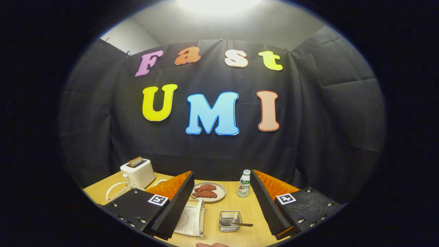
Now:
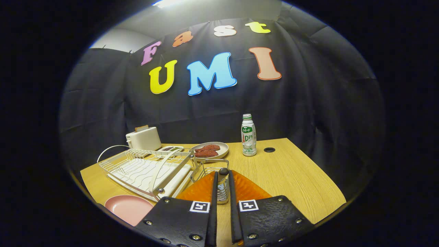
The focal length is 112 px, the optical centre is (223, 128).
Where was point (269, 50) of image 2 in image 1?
[276, 95]
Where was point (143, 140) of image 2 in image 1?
[140, 176]
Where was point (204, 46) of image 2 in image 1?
[210, 75]
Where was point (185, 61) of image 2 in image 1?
[186, 89]
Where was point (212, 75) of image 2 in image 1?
[214, 117]
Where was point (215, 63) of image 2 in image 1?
[220, 103]
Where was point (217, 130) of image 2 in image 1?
[211, 169]
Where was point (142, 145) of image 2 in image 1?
[139, 181]
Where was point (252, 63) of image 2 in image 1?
[257, 111]
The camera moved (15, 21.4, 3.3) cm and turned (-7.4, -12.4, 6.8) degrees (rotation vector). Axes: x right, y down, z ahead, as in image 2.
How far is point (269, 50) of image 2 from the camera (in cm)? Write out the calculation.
Match in image 1: (276, 95)
Lens distortion: too large to triangulate
Depth: about 51.6 cm
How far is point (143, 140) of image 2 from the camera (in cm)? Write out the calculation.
Match in image 1: (140, 176)
Lens distortion: too large to triangulate
Depth: about 54.7 cm
